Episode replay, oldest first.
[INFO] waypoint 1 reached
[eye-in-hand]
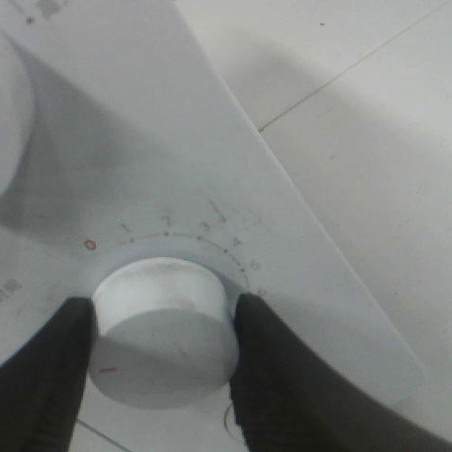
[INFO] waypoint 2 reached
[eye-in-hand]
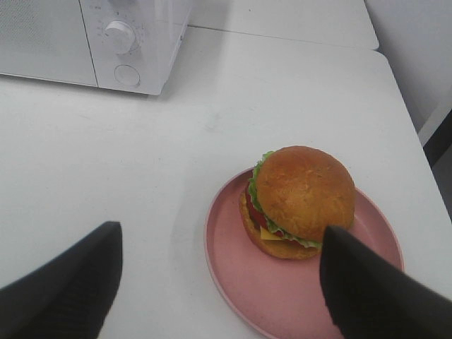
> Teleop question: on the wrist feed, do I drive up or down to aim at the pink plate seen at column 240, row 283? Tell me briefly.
It's down.
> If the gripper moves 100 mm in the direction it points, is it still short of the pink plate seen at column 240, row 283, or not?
yes
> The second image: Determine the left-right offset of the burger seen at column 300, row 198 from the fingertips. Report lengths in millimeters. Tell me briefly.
Something like 71 mm right.
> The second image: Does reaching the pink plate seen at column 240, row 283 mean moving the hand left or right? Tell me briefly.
The pink plate seen at column 240, row 283? right.
